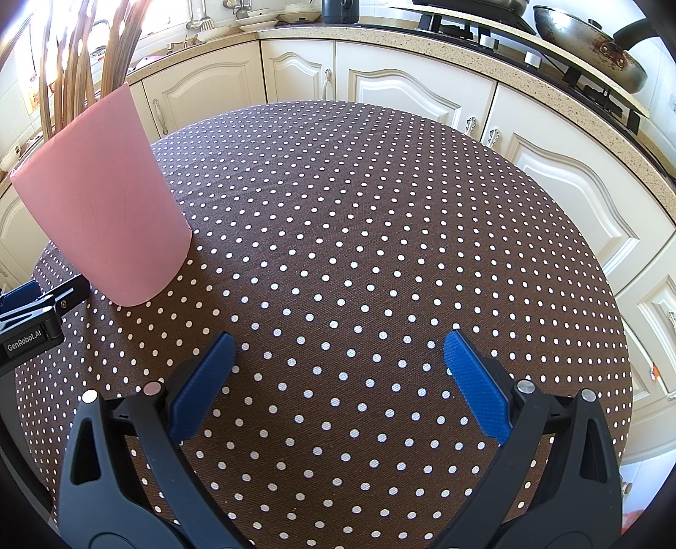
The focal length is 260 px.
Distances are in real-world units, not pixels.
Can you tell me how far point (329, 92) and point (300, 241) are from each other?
65.4cm

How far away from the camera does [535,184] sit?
0.680ft

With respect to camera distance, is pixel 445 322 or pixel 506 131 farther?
pixel 506 131

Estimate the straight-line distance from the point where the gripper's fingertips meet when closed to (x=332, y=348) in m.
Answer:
0.01

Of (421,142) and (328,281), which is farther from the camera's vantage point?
(421,142)

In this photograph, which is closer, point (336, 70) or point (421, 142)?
point (421, 142)

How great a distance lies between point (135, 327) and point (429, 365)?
16.8 cm

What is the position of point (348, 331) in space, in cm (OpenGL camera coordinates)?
(0.4, -3.5, -12.5)

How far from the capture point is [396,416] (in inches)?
3.96

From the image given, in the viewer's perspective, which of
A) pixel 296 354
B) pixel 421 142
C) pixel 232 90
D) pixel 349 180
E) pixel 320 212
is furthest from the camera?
pixel 232 90

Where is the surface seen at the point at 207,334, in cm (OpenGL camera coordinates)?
(-6.9, -3.9, -12.1)

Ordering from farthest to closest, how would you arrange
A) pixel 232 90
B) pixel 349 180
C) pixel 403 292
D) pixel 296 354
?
1. pixel 232 90
2. pixel 349 180
3. pixel 403 292
4. pixel 296 354

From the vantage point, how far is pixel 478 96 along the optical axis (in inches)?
13.84

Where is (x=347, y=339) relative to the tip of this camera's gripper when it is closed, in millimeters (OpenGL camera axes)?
(3, -2, 7)

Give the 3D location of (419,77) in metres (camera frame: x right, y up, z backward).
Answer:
(0.161, 0.372, -0.415)

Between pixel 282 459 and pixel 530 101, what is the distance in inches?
20.48

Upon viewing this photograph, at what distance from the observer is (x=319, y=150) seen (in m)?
0.22

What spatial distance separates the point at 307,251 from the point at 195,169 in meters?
0.15

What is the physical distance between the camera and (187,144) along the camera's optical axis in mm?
240

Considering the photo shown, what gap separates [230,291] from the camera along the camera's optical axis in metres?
0.14

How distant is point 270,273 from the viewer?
0.14m

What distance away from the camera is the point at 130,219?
0.10m

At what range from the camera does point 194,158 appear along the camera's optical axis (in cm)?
21.8

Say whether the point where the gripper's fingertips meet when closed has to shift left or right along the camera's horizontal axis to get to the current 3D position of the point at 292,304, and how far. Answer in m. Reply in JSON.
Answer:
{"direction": "left", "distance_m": 0.026}

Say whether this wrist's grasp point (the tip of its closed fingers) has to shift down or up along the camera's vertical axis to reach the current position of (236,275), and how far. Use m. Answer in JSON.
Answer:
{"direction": "up", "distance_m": 0.028}

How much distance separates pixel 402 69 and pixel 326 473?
0.62m

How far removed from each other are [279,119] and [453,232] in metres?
0.23
